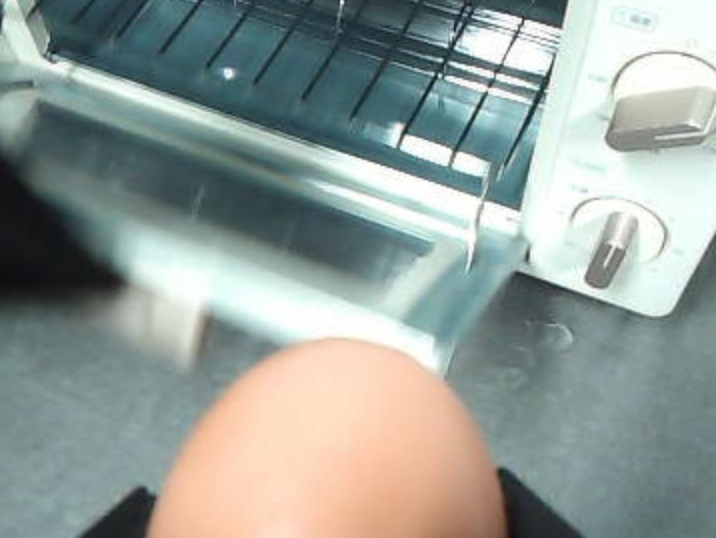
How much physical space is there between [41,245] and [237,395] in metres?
0.203

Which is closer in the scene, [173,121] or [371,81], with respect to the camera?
[173,121]

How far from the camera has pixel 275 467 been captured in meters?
0.096

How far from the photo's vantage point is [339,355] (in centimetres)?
10.9

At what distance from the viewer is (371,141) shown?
467 mm

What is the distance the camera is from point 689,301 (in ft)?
1.434

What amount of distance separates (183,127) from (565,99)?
0.200 metres

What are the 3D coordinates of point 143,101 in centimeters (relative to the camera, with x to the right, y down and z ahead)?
(-10.7, -8.4, 44.6)

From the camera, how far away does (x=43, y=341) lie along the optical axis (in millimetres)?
426

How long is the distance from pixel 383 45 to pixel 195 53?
104 mm

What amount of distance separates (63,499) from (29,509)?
0.015 metres

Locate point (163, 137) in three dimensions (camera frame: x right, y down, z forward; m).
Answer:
(-0.099, -0.067, 0.455)

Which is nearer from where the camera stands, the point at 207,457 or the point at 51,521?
the point at 207,457

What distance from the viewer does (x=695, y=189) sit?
0.330 meters

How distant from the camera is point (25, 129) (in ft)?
1.626

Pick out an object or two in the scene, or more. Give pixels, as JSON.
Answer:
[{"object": "wire rack", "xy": [301, 5]}]

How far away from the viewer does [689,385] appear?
41.3cm

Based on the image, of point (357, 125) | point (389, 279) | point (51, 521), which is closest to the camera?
point (51, 521)
